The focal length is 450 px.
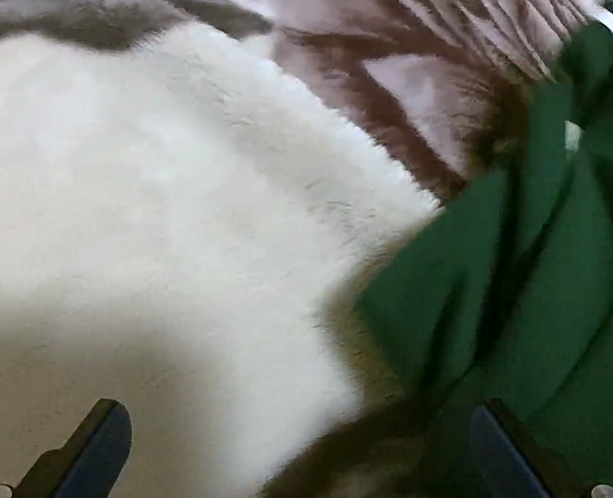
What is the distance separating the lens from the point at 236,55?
0.198 meters

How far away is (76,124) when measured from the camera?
0.604 ft

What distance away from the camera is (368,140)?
0.191 m

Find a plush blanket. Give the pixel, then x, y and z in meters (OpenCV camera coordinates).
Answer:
(39, 217), at (-0.114, -0.015, 0.168)

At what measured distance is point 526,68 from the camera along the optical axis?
11.40 inches

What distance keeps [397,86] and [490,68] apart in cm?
8.8

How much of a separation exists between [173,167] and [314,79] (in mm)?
87

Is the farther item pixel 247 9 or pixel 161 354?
pixel 247 9

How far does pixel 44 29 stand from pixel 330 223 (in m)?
0.187

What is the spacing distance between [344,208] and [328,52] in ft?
0.311

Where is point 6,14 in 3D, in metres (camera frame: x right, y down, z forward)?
(-0.171, -0.139, 0.190)

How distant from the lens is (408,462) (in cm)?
18.4

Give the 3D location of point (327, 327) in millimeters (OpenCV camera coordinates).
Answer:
(9, 33, 187)

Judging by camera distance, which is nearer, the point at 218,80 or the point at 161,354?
the point at 161,354

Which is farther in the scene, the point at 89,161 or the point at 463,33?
the point at 463,33

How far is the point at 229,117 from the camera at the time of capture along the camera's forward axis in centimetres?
20.1

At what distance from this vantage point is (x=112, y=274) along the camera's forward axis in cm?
17.0

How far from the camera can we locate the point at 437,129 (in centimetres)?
23.8
